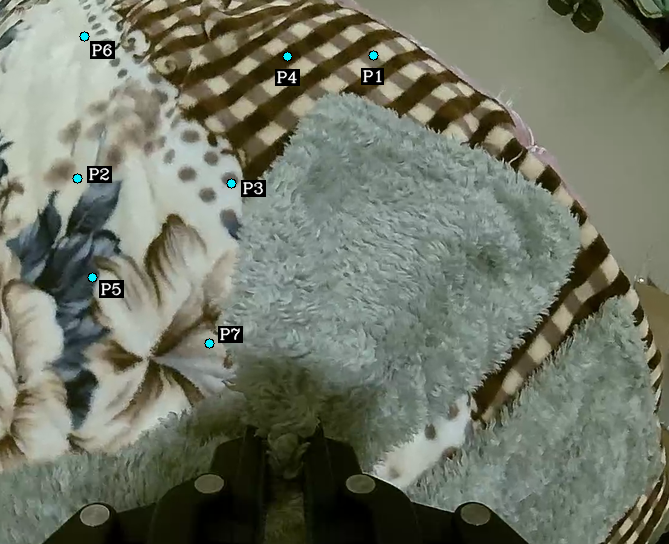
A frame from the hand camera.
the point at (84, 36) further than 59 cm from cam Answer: no
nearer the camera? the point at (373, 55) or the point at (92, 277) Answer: point at (92, 277)
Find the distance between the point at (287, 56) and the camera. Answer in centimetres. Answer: 23.6
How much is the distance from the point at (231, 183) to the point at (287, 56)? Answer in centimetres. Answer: 11.4
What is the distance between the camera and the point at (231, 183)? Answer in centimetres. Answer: 20.7
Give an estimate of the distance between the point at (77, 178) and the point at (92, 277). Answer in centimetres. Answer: 8.3
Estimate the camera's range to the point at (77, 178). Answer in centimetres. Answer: 21.1
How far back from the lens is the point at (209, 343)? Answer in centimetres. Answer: 18.5
